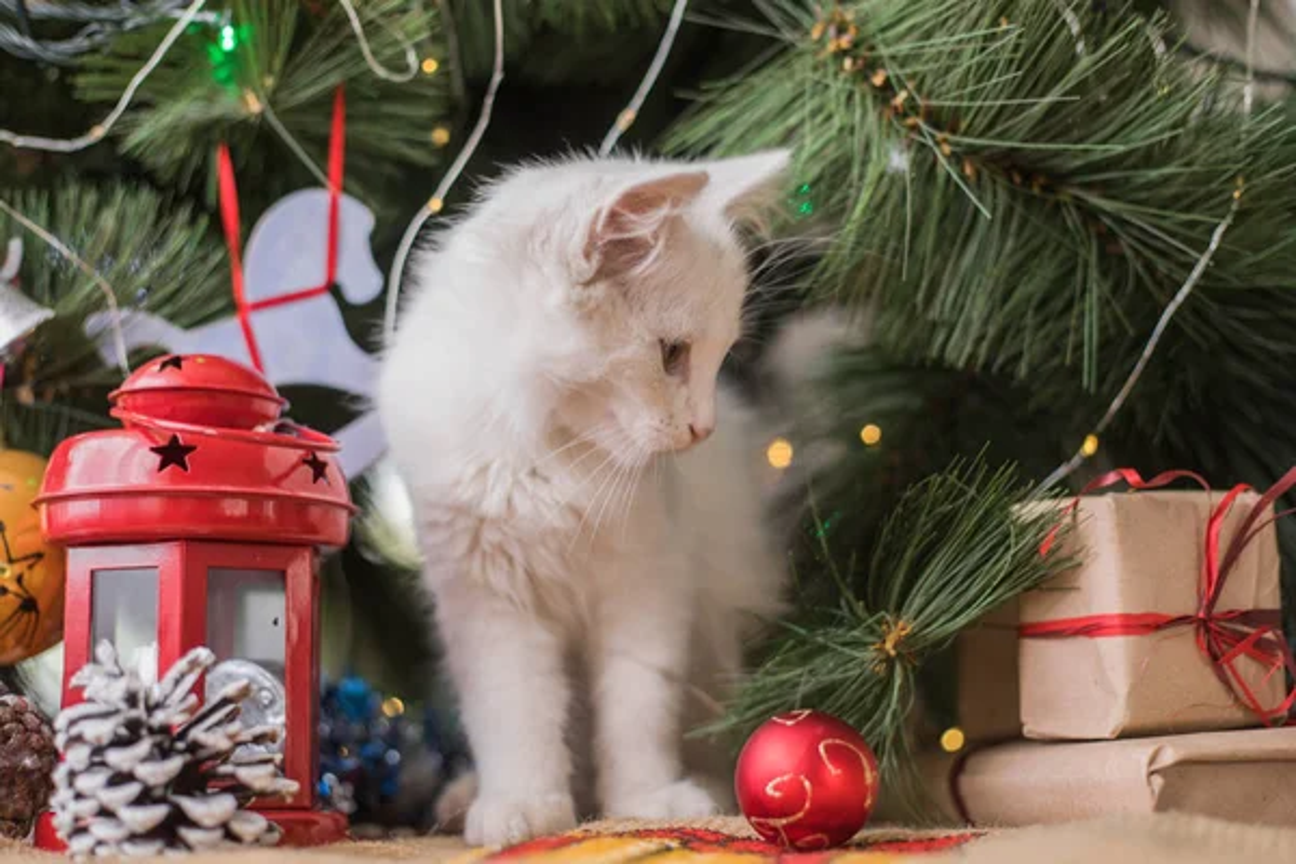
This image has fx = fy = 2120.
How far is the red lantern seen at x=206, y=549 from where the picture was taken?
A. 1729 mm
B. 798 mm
B
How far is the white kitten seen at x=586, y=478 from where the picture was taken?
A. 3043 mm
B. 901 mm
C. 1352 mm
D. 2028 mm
B
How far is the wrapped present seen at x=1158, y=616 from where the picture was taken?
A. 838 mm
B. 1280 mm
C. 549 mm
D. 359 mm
A
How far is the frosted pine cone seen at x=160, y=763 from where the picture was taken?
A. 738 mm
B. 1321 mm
A
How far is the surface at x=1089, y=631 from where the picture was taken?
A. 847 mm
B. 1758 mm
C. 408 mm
A
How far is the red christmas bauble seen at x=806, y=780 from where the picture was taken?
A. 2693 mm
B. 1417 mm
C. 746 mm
C
